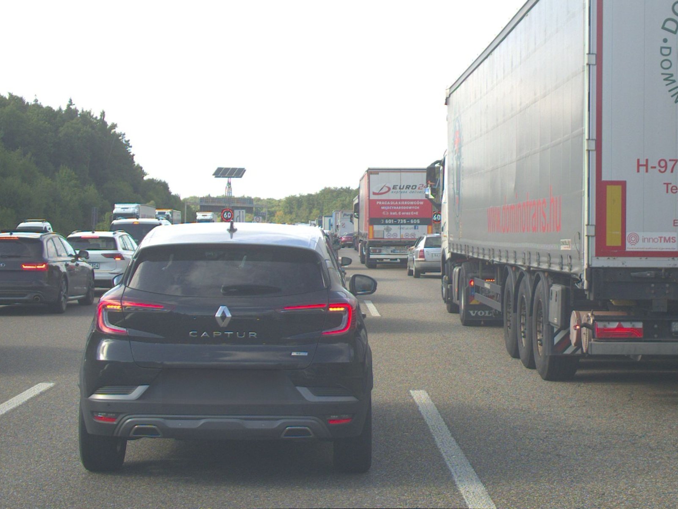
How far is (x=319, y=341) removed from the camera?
331 inches

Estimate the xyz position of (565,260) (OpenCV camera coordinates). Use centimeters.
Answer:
(189, 5, 1203)

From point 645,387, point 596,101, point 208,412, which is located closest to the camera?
point 208,412

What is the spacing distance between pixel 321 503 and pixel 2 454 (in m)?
2.78

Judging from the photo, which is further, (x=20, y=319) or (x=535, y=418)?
(x=20, y=319)

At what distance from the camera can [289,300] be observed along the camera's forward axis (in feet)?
27.8

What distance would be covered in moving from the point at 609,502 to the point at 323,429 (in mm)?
1716

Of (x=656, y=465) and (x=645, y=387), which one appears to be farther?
(x=645, y=387)

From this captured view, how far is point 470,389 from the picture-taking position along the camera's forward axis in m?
14.0

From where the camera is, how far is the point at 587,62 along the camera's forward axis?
11782 mm

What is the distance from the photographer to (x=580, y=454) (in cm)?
1043

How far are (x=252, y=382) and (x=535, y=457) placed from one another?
2438mm

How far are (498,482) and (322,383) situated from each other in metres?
1.32

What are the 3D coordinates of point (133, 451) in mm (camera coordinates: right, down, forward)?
(-1295, 1229, 9184)

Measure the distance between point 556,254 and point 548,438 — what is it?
354cm

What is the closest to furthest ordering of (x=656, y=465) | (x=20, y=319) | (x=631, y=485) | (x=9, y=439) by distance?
1. (x=631, y=485)
2. (x=656, y=465)
3. (x=9, y=439)
4. (x=20, y=319)

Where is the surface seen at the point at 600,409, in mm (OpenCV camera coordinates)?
(2273, 1342, 12587)

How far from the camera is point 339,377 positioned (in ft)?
27.7

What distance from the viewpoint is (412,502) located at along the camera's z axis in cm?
817

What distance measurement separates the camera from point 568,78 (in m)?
13.6

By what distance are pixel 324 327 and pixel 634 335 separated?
13.8 feet

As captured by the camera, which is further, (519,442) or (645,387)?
(645,387)

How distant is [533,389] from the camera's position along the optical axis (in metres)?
14.0
